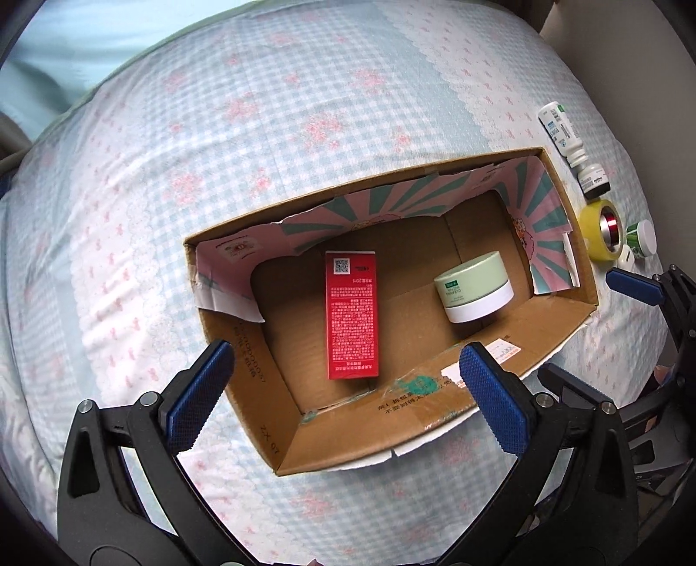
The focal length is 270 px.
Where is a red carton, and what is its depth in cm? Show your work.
Location: (351, 316)
Opposite edges: (350, 251), (353, 378)
Apparent size = √((353 - 350)² + (378 - 251)²) = 127 px
True size ≈ 10.2 cm
Distance from the camera = focal length · true size / apparent size = 270 · 10.2 / 127 = 21.7 cm
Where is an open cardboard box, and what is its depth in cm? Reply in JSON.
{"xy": [435, 401], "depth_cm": 17.0}
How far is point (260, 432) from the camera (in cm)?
14.4
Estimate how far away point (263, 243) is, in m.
0.192
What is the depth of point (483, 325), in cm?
25.2
